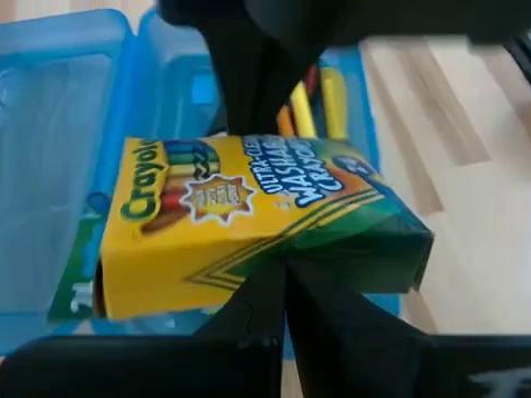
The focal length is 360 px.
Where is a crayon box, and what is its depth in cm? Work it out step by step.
Position in the image: (228, 202)
Edge pixels: (106, 228), (421, 222)
Apparent size = sqrt((421 - 106)^2 + (228 - 222)^2) = 315 px
Physical size: about 8.7 cm
Distance = focal length * physical size / apparent size = 360 * 8.7 / 315 = 9.9 cm
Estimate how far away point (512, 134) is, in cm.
22.2
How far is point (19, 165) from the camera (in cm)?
22.1
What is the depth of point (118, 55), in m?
0.241
